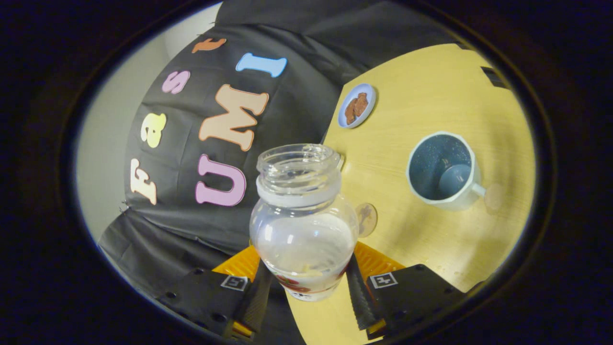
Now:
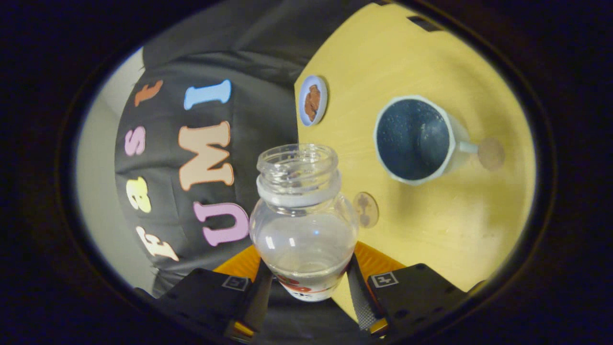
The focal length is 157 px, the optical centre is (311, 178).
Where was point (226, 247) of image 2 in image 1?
[210, 208]
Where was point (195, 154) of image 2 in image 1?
[226, 111]
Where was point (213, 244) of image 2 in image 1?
[199, 201]
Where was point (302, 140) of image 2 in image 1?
[329, 138]
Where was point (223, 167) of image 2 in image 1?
[245, 133]
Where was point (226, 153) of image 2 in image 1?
[254, 121]
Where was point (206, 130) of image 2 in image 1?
[245, 94]
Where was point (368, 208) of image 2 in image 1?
[367, 219]
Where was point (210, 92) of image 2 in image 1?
[265, 63]
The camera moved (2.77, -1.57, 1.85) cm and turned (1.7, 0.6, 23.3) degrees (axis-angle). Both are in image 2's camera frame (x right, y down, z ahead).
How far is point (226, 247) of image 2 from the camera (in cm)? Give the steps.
Match in image 1: (210, 208)
Lens distortion: too large to triangulate
Estimated depth ≈ 73.6 cm
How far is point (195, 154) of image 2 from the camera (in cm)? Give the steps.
Match in image 1: (226, 111)
Lens distortion: too large to triangulate
Estimated depth ≈ 62.6 cm
